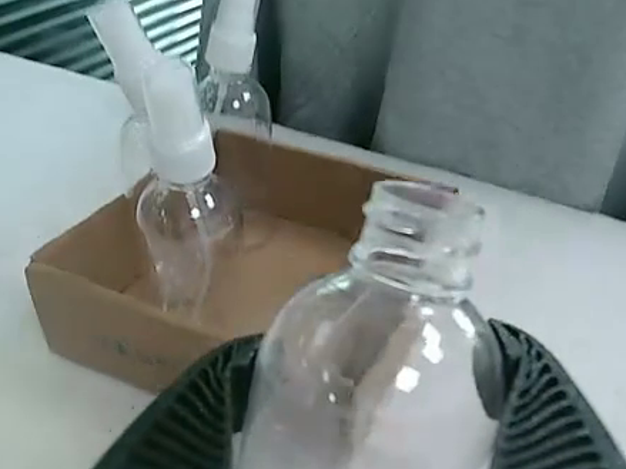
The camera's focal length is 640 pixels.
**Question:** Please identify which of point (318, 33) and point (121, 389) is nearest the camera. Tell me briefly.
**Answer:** Should be point (121, 389).

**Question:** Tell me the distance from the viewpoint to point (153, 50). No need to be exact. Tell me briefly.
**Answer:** 274 mm or so.

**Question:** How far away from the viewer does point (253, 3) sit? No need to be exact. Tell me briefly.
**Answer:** I'd say 305 mm.

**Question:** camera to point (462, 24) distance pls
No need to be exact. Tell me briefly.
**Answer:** 404 mm or so.

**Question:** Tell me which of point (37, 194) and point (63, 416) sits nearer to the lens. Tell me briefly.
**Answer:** Looks like point (63, 416).

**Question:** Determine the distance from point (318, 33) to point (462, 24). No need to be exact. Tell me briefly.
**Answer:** The distance is about 131 mm.

